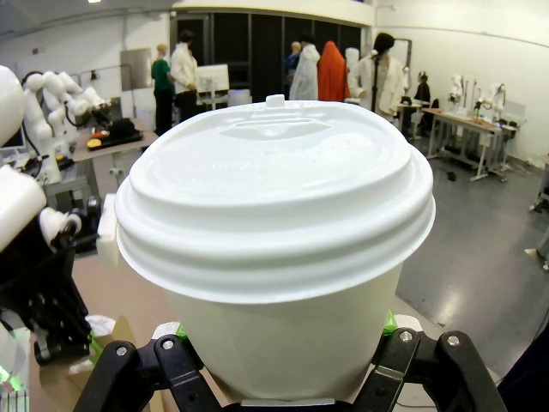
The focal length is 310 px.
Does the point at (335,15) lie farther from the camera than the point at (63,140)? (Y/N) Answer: Y
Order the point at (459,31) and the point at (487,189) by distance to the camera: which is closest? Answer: the point at (487,189)
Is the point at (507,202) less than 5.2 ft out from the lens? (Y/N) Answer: N
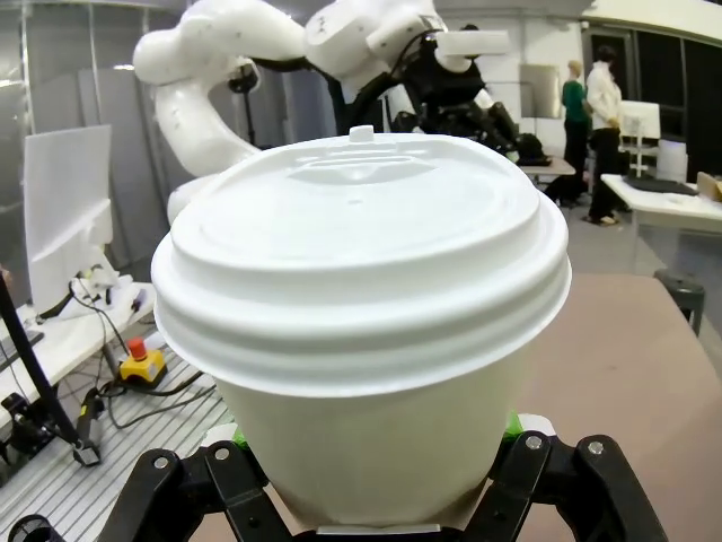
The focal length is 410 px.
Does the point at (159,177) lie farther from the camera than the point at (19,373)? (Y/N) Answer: Y
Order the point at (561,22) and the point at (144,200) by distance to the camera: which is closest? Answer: the point at (144,200)
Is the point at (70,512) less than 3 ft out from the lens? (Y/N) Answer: Y
